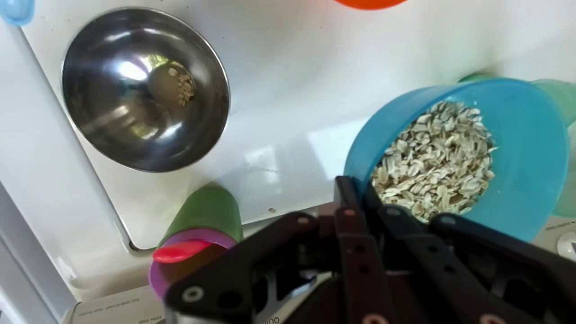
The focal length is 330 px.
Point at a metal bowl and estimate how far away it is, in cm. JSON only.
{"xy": [155, 133], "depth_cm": 28.9}
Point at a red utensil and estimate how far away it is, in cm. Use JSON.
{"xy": [174, 253], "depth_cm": 26.2}
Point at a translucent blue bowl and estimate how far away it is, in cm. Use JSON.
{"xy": [520, 111], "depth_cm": 17.1}
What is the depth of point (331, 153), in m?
0.343
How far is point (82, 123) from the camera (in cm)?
25.1
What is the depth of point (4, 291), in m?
0.376
